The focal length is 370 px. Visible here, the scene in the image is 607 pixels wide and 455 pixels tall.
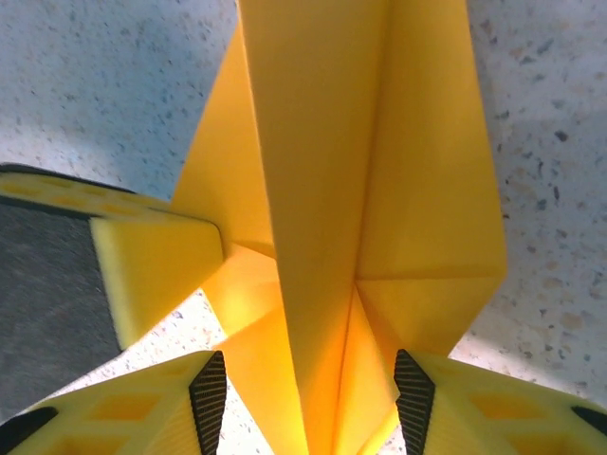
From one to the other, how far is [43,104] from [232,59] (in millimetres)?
168

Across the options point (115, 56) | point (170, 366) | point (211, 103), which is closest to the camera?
point (170, 366)

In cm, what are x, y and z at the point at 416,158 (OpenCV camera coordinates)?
(2.9, -1.9, 9.7)

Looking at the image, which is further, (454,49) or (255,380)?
(255,380)

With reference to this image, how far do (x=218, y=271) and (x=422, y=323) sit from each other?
6.6 cm

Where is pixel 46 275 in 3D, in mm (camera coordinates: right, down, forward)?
(-60, 10, 85)

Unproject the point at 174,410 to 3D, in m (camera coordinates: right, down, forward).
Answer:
(-0.022, 0.031, 0.063)

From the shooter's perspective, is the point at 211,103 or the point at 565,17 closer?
the point at 565,17

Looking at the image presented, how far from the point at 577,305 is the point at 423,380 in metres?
0.05

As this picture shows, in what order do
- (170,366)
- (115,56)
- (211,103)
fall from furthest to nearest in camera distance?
(115,56) → (211,103) → (170,366)

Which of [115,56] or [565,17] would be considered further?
[115,56]

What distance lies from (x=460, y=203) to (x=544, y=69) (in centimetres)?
3.6

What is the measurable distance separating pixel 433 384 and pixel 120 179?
16.8 cm

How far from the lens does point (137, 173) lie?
0.17 meters

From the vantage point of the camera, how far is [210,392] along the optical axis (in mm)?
82

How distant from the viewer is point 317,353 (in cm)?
9.9

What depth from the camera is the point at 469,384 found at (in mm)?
71

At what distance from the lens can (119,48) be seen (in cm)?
16.7

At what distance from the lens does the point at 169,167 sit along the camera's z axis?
0.527 ft

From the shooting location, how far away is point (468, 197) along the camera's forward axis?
0.09m

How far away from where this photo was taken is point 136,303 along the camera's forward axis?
3.64 inches

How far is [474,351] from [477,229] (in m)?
0.04

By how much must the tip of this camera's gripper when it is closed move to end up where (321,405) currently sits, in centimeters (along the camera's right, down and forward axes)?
(0.3, 1.5, 1.3)

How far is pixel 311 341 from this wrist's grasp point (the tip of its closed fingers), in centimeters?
0.7

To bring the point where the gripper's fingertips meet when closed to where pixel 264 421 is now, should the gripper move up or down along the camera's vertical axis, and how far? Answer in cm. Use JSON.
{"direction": "down", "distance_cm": 2.8}

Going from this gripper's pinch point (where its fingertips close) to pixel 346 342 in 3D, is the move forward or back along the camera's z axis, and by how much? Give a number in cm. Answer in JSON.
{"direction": "forward", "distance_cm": 1.8}

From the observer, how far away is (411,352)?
8.6cm
